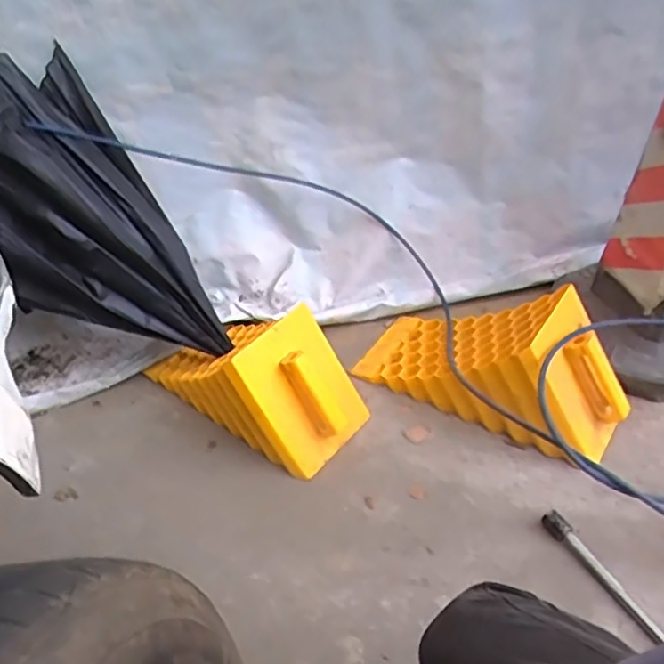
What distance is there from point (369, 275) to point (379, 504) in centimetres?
56.1

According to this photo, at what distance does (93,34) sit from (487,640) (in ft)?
3.726

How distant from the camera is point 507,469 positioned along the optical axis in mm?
1040

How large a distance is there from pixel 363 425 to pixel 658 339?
557 millimetres

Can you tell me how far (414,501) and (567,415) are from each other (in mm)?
290

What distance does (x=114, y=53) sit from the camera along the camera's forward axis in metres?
1.157

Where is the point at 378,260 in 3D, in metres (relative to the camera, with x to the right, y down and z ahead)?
(0.104, -0.159, 1.401)

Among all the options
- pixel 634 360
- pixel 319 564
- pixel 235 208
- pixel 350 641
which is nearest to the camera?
pixel 350 641

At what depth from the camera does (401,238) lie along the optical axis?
1.371m

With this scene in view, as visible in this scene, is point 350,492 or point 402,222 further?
point 402,222

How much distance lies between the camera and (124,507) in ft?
3.431

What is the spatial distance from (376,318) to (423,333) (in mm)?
113

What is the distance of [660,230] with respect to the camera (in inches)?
43.13

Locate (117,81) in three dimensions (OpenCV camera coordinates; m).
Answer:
(-0.404, -0.471, 1.188)

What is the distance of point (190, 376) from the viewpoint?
3.800ft

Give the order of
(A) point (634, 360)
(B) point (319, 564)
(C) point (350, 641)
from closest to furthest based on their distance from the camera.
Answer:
(C) point (350, 641) → (B) point (319, 564) → (A) point (634, 360)

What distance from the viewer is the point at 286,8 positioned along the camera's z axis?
1.182m

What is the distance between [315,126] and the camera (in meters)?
1.304

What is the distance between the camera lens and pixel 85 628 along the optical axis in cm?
36.3

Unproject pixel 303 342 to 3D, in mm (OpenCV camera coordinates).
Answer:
(-46, 17, 1042)

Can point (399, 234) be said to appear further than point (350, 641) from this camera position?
Yes

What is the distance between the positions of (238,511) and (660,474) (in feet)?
2.247
